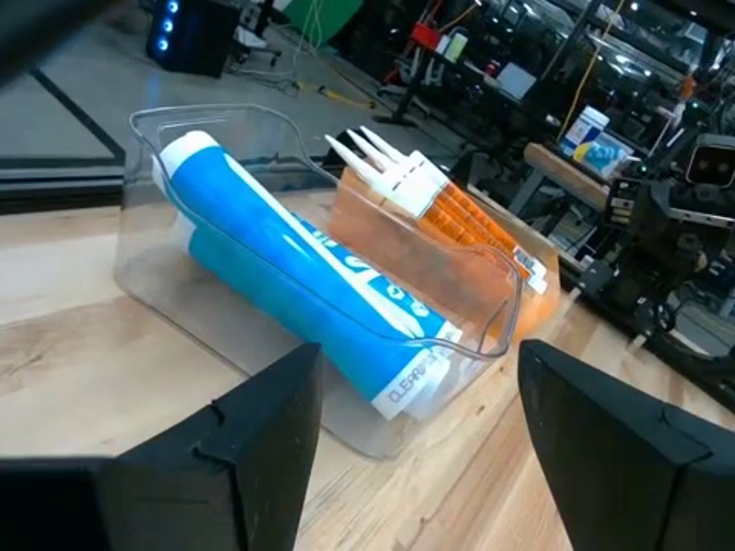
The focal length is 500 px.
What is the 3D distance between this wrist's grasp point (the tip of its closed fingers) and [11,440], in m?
0.21

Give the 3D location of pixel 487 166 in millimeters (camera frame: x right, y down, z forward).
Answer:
(871, -791, 3576)

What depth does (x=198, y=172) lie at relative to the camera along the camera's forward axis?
31.1 centimetres

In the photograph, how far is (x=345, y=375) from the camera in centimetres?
30.5

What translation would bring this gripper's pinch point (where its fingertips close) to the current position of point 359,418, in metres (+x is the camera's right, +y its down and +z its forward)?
(-0.018, 0.074, 0.218)

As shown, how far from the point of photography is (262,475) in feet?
0.23

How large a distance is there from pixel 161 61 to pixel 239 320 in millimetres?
3089

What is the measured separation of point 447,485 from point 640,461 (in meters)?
0.29

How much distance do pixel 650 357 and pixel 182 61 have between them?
10.167ft

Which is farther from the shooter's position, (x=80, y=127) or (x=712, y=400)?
(x=80, y=127)

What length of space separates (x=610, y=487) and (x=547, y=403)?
0.81 inches

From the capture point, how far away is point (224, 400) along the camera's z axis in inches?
3.01

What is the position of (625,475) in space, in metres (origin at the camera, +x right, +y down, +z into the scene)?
(0.035, 0.027, 0.066)

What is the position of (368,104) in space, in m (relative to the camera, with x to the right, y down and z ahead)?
(0.008, -1.358, 3.964)

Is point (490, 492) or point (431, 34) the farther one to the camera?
point (431, 34)

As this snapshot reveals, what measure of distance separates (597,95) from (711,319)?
1.70 m

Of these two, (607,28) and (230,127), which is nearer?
(230,127)

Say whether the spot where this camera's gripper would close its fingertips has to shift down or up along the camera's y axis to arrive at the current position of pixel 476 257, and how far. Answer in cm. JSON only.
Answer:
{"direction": "up", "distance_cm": 3.7}

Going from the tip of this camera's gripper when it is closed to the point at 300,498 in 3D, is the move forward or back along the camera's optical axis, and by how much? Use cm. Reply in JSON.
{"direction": "back", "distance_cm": 2.0}

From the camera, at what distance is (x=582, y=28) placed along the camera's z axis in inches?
138.18

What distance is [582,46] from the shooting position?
11.448 feet

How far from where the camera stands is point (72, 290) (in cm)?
31.1

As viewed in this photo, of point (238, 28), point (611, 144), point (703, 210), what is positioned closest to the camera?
point (703, 210)

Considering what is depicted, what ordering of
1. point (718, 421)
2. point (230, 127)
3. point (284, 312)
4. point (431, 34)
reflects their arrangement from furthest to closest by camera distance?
point (431, 34) → point (718, 421) → point (230, 127) → point (284, 312)

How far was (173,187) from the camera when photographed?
314 mm

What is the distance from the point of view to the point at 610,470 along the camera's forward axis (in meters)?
0.07

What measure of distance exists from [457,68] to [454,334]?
12.489 ft
